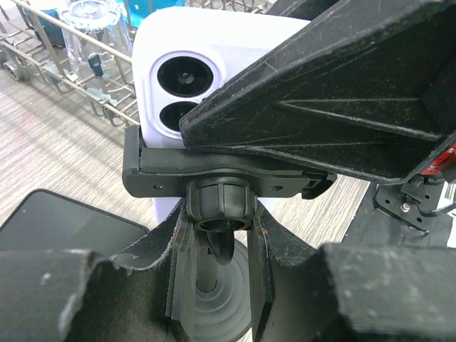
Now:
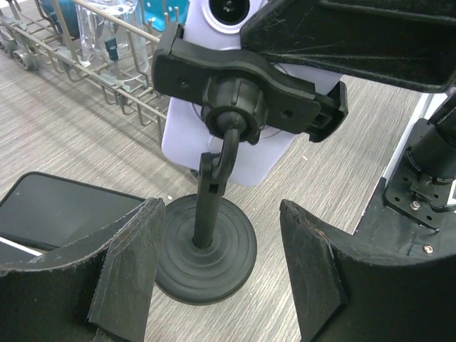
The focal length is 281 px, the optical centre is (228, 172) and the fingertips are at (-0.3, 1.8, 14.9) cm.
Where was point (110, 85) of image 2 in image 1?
[96, 100]
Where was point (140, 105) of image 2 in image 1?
[126, 119]
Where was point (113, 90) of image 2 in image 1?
[100, 105]
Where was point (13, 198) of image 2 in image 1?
[20, 215]
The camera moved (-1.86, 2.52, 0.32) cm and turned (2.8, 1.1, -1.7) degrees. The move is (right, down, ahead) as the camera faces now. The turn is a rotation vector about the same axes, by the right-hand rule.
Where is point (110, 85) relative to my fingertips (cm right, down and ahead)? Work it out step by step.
Match in image 1: (96, 100)
Lens distortion: small
Corrected for the turn = (96, 100) rotated by (-2.8, -1.1, 1.7) degrees = (93, 110)
Parallax in y = 110 − 85 = 25 px
Pixels from centre = 110 − 172 = -62 px
Depth = (focal length × move down − pixels from centre × move ahead) ÷ parallax = (281 × 2.52 − (-62) × 0.32) ÷ 25 = (708.12 − (-19.84)) ÷ 25 = 727.96 ÷ 25 = 29.1 cm
Right of the camera ≈ -12.4 cm
Down from the camera ≈ -9.2 cm
Offset = (right, down, depth) − fingertips = (-12.4, -9.2, 29.1) − (-0.3, 1.8, 14.9) = (-12.1, -11.0, 14.2) cm
Between the fingers? no
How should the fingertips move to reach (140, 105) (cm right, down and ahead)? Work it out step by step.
Match in image 1: (126, 119)
Lens distortion: small
Corrected for the turn = (126, 119) rotated by (-2.8, -1.1, 1.7) degrees = (122, 130)
Parallax in y = 130 − 105 = 25 px
Pixels from centre = 130 − 172 = -42 px
Depth = (focal length × move down − pixels from centre × move ahead) ÷ parallax = (281 × 2.52 − (-42) × 0.32) ÷ 25 = (708.12 − (-13.44)) ÷ 25 = 721.56 ÷ 25 = 28.9 cm
Right of the camera ≈ -9.1 cm
Down from the camera ≈ -7.0 cm
Offset = (right, down, depth) − fingertips = (-9.1, -7.0, 28.9) − (-0.3, 1.8, 14.9) = (-8.8, -8.8, 14.0) cm
Between the fingers? no
